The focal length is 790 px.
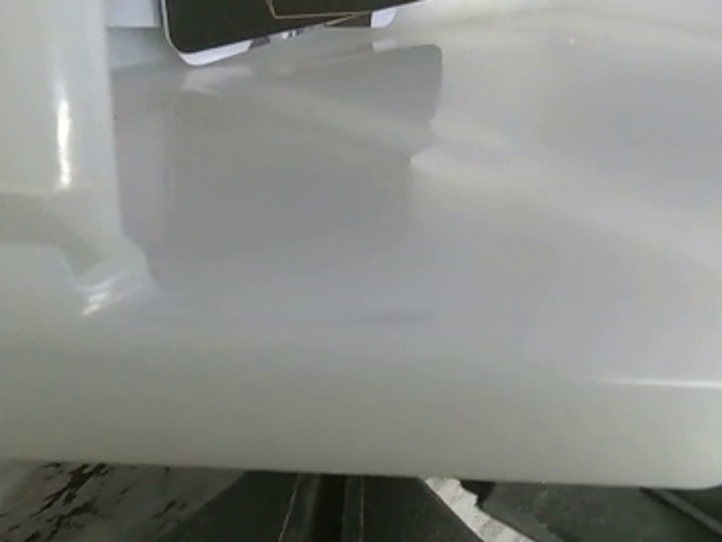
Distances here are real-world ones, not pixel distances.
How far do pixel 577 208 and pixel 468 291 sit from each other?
0.74 inches

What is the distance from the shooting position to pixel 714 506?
0.17m

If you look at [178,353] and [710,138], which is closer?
[178,353]

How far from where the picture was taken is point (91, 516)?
0.12m

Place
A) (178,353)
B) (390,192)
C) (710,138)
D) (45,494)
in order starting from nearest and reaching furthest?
(178,353), (390,192), (710,138), (45,494)

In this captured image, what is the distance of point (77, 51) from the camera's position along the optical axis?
4.3 cm

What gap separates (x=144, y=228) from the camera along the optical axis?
55 millimetres

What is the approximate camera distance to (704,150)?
0.08m

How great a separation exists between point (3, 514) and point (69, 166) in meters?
0.08

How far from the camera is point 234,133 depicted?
0.253ft

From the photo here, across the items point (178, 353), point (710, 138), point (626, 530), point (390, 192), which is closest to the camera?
point (178, 353)

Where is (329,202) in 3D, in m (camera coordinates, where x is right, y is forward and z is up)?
(-0.002, 0.062, 0.005)

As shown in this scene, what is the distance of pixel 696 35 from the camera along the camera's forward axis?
155mm

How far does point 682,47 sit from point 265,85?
8.2cm

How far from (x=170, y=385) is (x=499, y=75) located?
77mm

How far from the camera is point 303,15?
0.11 meters

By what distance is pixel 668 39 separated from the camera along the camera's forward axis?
147 millimetres

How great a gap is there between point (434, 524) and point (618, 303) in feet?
0.14

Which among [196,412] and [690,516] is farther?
[690,516]

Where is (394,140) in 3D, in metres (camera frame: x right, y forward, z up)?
(0.003, 0.078, 0.013)

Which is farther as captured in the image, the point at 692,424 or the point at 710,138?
the point at 710,138

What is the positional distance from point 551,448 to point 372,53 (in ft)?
0.26

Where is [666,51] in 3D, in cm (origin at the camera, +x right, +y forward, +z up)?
(5.2, 13.6, 3.8)
